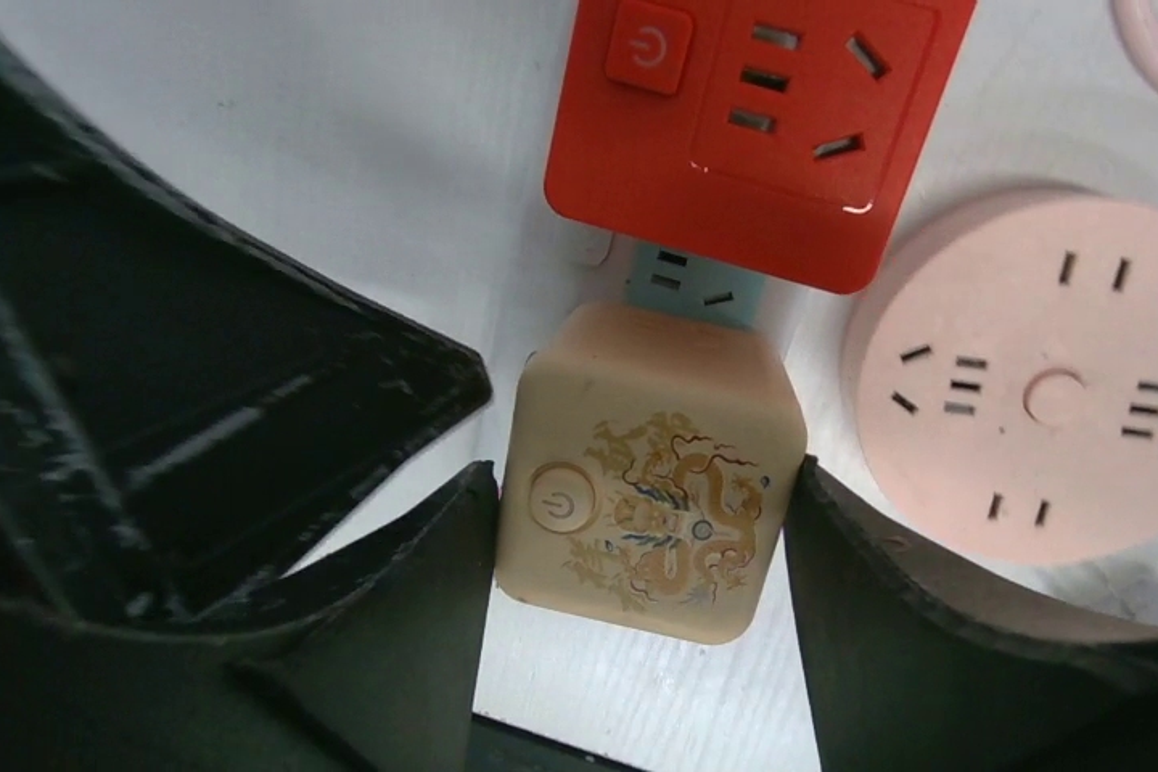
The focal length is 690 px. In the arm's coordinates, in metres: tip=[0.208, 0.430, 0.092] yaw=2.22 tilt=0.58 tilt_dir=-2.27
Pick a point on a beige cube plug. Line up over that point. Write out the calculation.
Beige cube plug: at (660, 441)
Spot straight below the gripper: (649, 470)
Offset right in the picture ≈ 0.005 m
Offset up in the picture ≈ 0.013 m
Picture right, in the arm's axes = (cos(yaw), sin(yaw)) = (cos(2.22), sin(2.22)) = (-0.605, 0.797)
Picture up, in the arm's axes = (-sin(yaw), cos(yaw)) = (-0.797, -0.605)
Move = offset right · picture right + offset up · picture up = 0.005 · (-0.605, 0.797) + 0.013 · (-0.797, -0.605) = (-0.013, -0.004) m
New position = tip + move = (0.208, 0.430) + (-0.013, -0.004) = (0.195, 0.426) m
Length of the move = √((-0.013)² + (-0.004)²) = 0.014 m
Lined up already (within 0.02 m)? 0.014 < 0.02, so yes
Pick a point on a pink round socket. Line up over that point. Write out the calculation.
Pink round socket: at (1057, 353)
Spot straight below the gripper: (649, 470)
Offset right in the picture ≈ 0.097 m
Offset up in the picture ≈ 0.017 m
Picture right, in the arm's axes = (cos(yaw), sin(yaw)) = (cos(2.22), sin(2.22)) = (-0.605, 0.797)
Picture up, in the arm's axes = (-sin(yaw), cos(yaw)) = (-0.797, -0.605)
Move = offset right · picture right + offset up · picture up = 0.097 · (-0.605, 0.797) + 0.017 · (-0.797, -0.605) = (-0.072, 0.067) m
New position = tip + move = (0.208, 0.430) + (-0.072, 0.067) = (0.136, 0.497) m
Length of the move = √((-0.072)² + 0.067²) = 0.098 m
Lined up already (within 0.02 m)? 0.098 ≥ 0.02, so no
